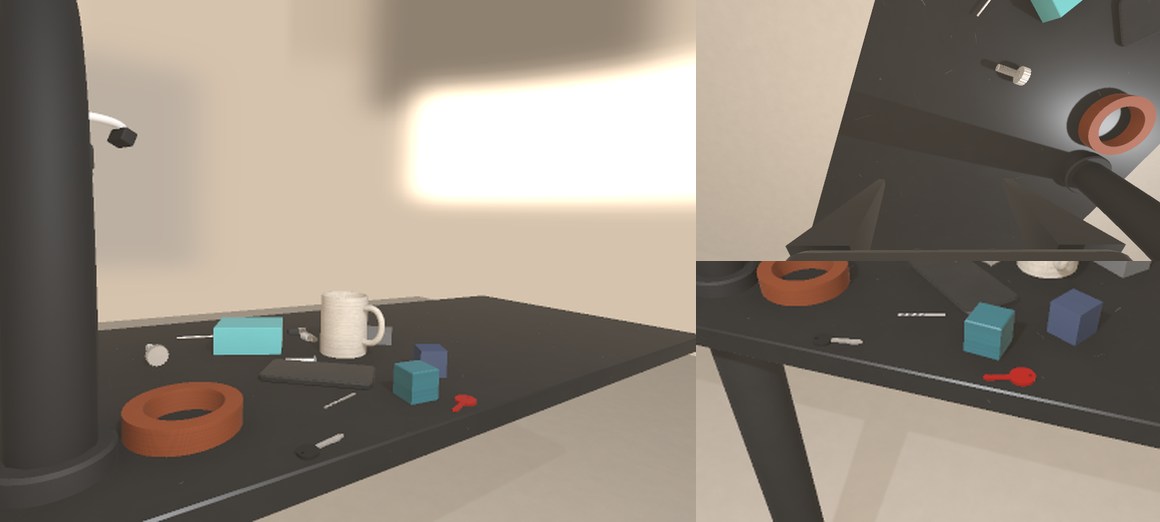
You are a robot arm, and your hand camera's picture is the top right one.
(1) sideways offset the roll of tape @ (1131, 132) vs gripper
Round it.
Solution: 36cm right
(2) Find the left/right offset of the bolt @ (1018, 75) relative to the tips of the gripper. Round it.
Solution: 13cm right
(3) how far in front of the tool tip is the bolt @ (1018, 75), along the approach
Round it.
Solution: about 18cm
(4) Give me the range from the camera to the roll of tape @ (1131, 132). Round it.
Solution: about 34cm
